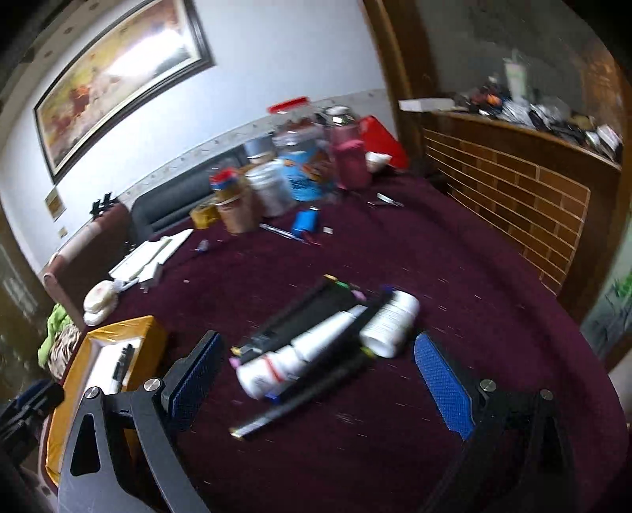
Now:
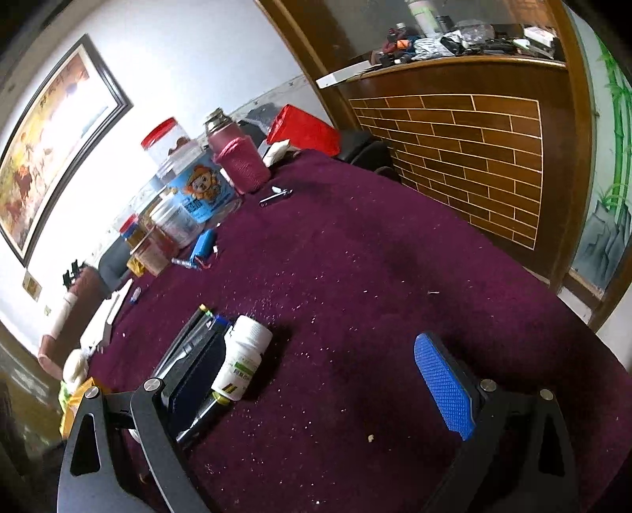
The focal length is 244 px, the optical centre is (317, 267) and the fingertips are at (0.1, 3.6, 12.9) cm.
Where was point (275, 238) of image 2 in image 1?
[396, 241]
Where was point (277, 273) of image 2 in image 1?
[407, 269]
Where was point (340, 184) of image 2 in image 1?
[449, 215]
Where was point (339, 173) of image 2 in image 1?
[445, 204]
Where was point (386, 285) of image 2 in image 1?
[495, 299]
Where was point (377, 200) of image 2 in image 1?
[484, 238]
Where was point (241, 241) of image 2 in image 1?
[355, 232]
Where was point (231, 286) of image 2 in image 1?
[355, 268]
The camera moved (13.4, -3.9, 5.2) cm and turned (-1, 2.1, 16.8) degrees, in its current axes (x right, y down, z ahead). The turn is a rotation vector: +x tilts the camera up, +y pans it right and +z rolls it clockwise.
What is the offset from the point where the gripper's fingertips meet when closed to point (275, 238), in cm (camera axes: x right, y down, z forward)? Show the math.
Match in image 1: (396, 241)
Lens distortion: small
Without the rotation = (396, 241) rotated by (1, -2.1, -16.8) degrees = (375, 217)
Shift in x = 375 - 275 = 100 px
Pixels from centre = 375 - 317 = 58 px
Depth = (focal length · move right - pixels from centre · move ahead) / shift = (244 · 13.4 - 58 · 5.2) / 100 = (3269.6 - 301.6) / 100 = 2968 / 100 = 29.7 cm
Right of the camera = (x - centre x) · depth / focal length = (275 - 317) · 29.7 / 244 = -5.1 cm
Down from the camera = (y - centre y) · depth / focal length = (238 - 267) · 29.7 / 244 = -3.5 cm
Offset = (right, down, depth) - fingertips = (-5.1, -3.5, 29.7) - (0.1, 3.6, 12.9) = (-5.2, -7.1, 16.8) cm
Between the fingers? no
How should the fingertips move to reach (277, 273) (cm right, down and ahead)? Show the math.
Match in image 1: (407, 269)
Lens distortion: small
Without the rotation = (407, 269) rotated by (1, -2.1, -16.8) degrees = (393, 240)
Shift in x = 393 - 277 = 116 px
Pixels from centre = 393 - 317 = 76 px
Depth = (focal length · move right - pixels from centre · move ahead) / shift = (244 · 13.4 - 76 · 5.2) / 116 = (3269.6 - 395.2) / 116 = 2874.4 / 116 = 24.8 cm
Right of the camera = (x - centre x) · depth / focal length = (277 - 317) · 24.8 / 244 = -4.1 cm
Down from the camera = (y - centre y) · depth / focal length = (273 - 267) · 24.8 / 244 = 0.6 cm
Offset = (right, down, depth) - fingertips = (-4.1, 0.6, 24.8) - (0.1, 3.6, 12.9) = (-4.2, -3.0, 11.9) cm
Between the fingers? no
